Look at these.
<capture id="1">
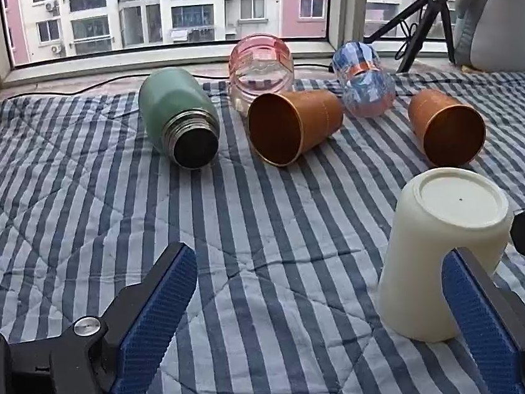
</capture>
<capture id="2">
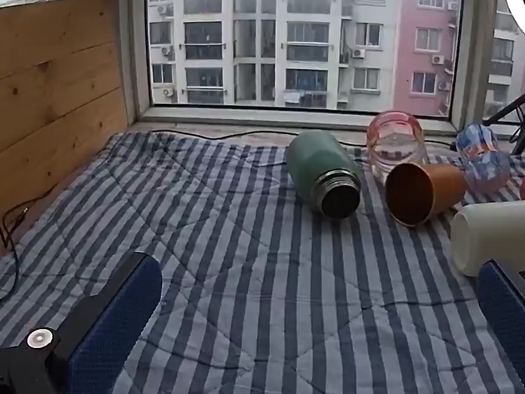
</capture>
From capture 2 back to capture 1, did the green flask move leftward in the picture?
Yes
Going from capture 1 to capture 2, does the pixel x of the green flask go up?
Yes
